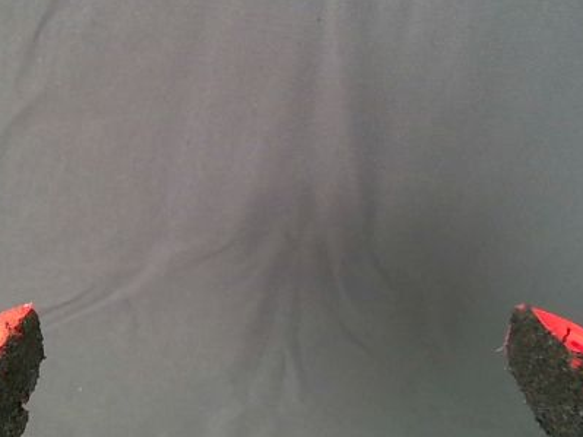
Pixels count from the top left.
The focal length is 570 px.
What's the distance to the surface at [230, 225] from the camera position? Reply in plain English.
Seen from the camera, the surface at [230, 225] lies at a depth of 10.9 inches.

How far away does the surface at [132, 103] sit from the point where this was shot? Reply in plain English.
Measured from the camera, the surface at [132, 103] is 10.0 inches away.

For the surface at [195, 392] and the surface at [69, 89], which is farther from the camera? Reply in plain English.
In terms of distance to the camera, between the surface at [195, 392] and the surface at [69, 89] the larger belongs to the surface at [195, 392].

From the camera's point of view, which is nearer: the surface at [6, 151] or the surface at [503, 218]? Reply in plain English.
Comparing how far the surface at [6, 151] and the surface at [503, 218] are from the camera, the nearer is the surface at [6, 151].

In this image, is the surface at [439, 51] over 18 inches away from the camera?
No.

